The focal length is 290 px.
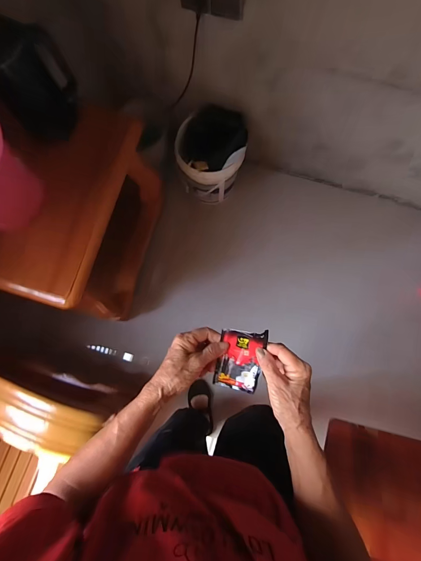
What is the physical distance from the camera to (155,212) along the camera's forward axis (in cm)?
125.5

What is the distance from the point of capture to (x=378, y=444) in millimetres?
634

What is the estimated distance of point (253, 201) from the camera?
1627mm

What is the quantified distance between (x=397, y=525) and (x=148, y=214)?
1.249 meters

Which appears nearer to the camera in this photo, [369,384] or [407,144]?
[407,144]

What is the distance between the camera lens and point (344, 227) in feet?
4.994

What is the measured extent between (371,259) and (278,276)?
0.497 m

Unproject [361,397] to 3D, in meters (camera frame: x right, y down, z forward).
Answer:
(0.801, 0.627, 1.485)

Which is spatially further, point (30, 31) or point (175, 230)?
point (175, 230)

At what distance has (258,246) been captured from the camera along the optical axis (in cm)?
174.0

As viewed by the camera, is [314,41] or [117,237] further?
[117,237]

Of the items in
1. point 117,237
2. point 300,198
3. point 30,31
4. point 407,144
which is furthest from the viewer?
point 300,198

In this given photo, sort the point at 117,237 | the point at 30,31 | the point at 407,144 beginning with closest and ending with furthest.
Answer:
the point at 30,31 < the point at 407,144 < the point at 117,237

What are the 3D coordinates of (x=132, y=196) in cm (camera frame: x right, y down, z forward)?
(-31.7, -33.5, 121.6)

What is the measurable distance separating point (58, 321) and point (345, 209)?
1436 mm

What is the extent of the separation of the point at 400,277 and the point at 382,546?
3.773ft

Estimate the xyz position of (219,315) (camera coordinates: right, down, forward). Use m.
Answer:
(0.054, 0.229, 1.812)

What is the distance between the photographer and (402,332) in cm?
137.6

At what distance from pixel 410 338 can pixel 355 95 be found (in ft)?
3.446

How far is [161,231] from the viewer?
1.298 meters

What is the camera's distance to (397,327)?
4.591 ft

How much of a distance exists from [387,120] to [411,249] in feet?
2.012

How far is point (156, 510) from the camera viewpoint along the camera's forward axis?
0.270 meters
